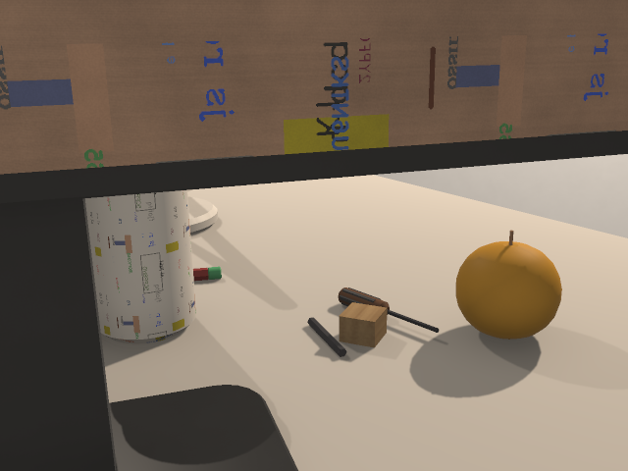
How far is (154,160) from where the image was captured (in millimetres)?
261

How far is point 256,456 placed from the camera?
0.33 meters

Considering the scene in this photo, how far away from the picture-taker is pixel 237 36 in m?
0.26

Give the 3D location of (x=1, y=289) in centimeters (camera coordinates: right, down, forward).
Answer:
(-12.4, 2.2, 26.7)

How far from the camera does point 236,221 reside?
77.2 centimetres

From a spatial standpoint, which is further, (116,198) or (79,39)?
(116,198)

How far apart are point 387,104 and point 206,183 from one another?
8.3cm

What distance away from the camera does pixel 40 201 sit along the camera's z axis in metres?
0.25

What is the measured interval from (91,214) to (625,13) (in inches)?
13.09

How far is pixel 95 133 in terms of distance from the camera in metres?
0.25

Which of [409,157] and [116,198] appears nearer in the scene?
[409,157]

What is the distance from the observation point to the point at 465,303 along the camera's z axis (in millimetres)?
456

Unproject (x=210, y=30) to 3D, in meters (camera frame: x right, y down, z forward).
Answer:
(-0.039, -0.078, 0.254)

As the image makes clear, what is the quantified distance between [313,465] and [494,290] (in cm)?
17.5

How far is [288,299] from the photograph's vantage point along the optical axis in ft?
1.78

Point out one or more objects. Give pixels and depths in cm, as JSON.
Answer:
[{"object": "screwdriver", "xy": [364, 298], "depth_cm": 51.0}, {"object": "block", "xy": [362, 325], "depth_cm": 45.8}]

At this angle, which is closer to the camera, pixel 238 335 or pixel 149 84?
pixel 149 84

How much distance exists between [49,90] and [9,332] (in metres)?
0.10
